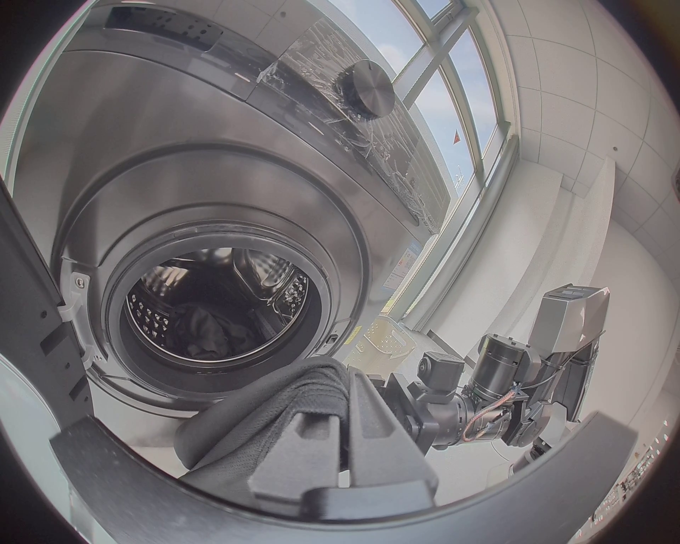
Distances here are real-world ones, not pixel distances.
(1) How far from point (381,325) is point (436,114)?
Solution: About 144.4 cm
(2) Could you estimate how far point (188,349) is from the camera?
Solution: About 27.7 cm
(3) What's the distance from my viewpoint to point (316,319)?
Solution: About 31.0 cm
